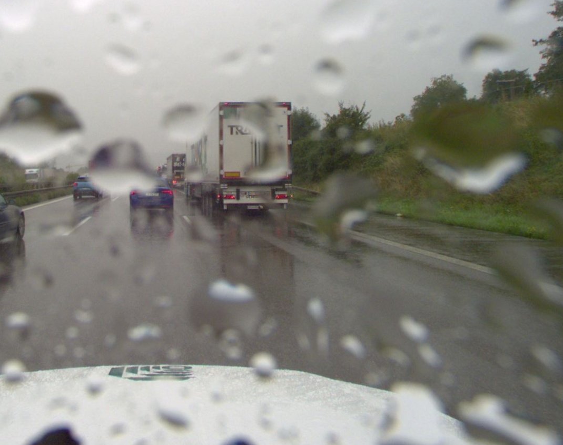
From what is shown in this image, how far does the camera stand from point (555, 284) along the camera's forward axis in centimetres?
806

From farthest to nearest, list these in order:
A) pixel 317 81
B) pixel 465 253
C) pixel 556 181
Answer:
pixel 556 181, pixel 317 81, pixel 465 253

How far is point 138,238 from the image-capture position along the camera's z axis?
18.8 metres

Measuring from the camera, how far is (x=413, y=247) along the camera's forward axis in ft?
37.4

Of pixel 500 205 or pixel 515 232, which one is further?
pixel 500 205

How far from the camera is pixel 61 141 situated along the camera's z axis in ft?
225

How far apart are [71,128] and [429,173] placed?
57.0 metres

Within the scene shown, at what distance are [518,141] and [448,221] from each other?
808 cm

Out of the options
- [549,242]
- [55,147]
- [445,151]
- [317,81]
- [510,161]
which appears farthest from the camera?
[55,147]

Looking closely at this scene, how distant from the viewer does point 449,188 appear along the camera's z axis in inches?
958

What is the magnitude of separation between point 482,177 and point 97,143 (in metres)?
59.6

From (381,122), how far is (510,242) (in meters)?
27.5

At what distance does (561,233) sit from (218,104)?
10.2 m

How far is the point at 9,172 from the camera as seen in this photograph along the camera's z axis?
81.3 ft

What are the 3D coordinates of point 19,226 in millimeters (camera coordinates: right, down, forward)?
(-6308, 157, 11234)

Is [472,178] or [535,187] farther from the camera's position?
[472,178]

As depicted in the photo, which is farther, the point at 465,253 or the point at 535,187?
the point at 535,187

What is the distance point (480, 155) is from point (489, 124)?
194 inches

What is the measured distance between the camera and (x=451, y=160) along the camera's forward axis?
1025 inches

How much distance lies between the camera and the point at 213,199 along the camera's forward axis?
18210 mm

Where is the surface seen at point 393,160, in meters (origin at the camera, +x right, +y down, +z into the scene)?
(5.67, -3.53, 30.93)

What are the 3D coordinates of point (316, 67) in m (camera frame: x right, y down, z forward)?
(1.01, -5.29, 18.13)

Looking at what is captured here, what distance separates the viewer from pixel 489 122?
2829cm
